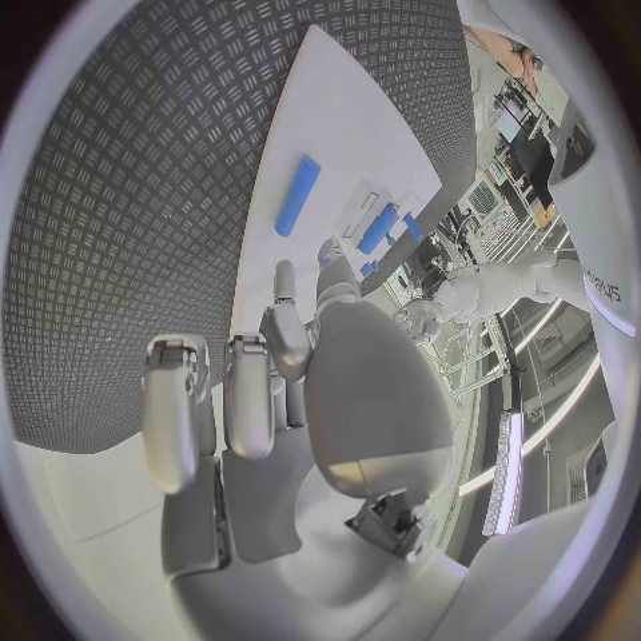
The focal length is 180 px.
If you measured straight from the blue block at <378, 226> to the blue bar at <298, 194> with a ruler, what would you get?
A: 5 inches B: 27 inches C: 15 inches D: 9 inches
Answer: A: 5 inches
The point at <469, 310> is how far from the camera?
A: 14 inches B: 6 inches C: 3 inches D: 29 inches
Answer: A: 14 inches
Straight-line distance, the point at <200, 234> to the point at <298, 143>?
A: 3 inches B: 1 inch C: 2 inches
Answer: A: 3 inches
